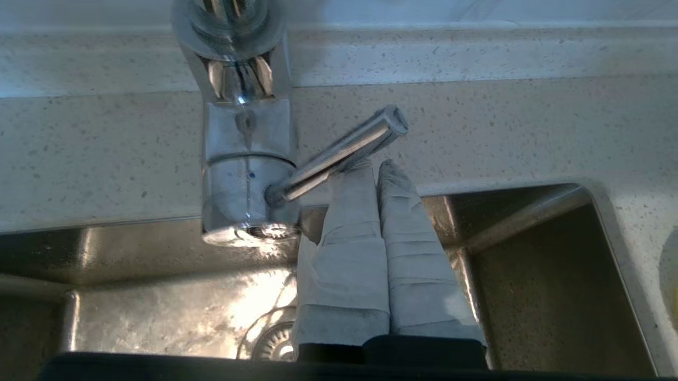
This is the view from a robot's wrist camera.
**Question:** Work out how far the spot at (141, 306) is from the camera's viewpoint.
**Answer:** 0.400m

**Question:** Find the distance between the spot at (110, 318) and the camera.
**Answer:** 0.393m

**Question:** Check whether the distance from the camera to the spot at (124, 319) is below 0.6m. Answer yes or no.
**Answer:** Yes

**Question:** Estimate the distance that separates the spot at (110, 318) and the spot at (141, 306).
**Answer:** 0.035m

